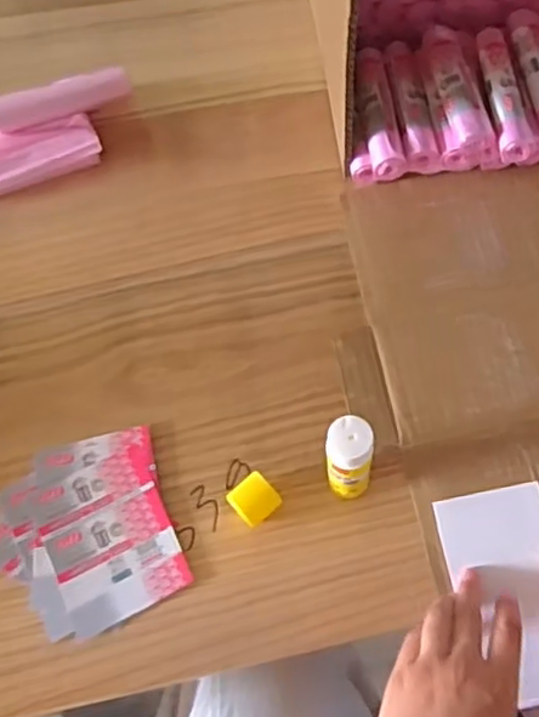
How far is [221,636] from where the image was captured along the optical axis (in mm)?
525

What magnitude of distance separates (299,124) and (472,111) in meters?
0.179

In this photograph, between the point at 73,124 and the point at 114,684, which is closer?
the point at 114,684

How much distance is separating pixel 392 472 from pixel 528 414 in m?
0.116

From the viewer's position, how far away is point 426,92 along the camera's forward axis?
2.030ft

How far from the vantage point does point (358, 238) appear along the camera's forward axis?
615mm

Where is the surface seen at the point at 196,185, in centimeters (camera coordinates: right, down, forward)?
(-6.5, -15.9, 68.5)

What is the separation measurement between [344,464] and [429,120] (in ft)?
1.041

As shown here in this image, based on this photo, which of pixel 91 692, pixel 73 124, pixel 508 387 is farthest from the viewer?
pixel 73 124

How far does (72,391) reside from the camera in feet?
1.899

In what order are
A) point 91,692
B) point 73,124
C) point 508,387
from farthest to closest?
point 73,124 → point 508,387 → point 91,692

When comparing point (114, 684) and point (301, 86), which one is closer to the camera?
point (114, 684)

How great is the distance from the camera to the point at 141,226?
671 millimetres

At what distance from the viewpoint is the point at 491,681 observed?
41.4 centimetres

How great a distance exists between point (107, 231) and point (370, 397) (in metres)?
0.280

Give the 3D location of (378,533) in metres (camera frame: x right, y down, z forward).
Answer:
(0.080, 0.126, 0.533)

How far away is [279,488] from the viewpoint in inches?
21.47

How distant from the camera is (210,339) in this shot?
1.969 ft

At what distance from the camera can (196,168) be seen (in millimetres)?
687

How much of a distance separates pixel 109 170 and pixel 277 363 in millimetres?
247

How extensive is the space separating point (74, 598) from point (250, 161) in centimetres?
40.0

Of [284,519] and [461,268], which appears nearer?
[284,519]

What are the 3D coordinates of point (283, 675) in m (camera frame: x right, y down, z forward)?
(0.012, 0.229, 0.543)
